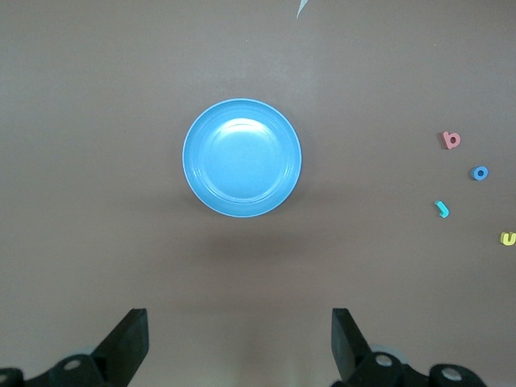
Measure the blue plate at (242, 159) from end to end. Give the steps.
Actual size ≈ 19.7 cm
Edges: (242, 98), (242, 217)
Apparent size = 217 - 98 = 119 px
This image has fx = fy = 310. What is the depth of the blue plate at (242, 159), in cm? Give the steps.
Distance from the camera = focal length * actual size / apparent size = 310 * 19.7 / 119 = 51.3 cm
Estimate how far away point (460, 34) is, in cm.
50.9
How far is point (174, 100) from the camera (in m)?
0.522
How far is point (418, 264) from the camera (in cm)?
59.2
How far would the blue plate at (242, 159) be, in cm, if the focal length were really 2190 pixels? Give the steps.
Distance from the camera = focal length * actual size / apparent size = 2190 * 19.7 / 119 = 362.5 cm
